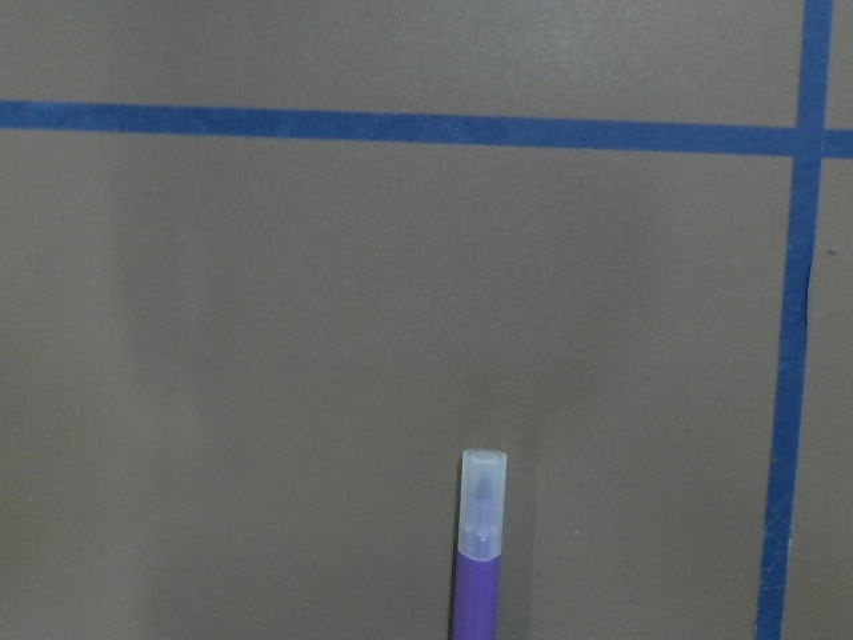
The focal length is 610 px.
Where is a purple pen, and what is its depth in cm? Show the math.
Position in the image: (484, 467)
Edge pixels: (458, 543), (501, 546)
Size in the image = √((501 − 458)² + (546 − 543)²) = 43 px
Physical size ≈ 1.5 cm
Depth = focal length × physical size / size in the image = 610 × 1.5 / 43 = 21.3 cm
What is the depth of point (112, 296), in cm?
20.6
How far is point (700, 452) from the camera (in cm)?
20.9
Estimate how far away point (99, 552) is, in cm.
21.3
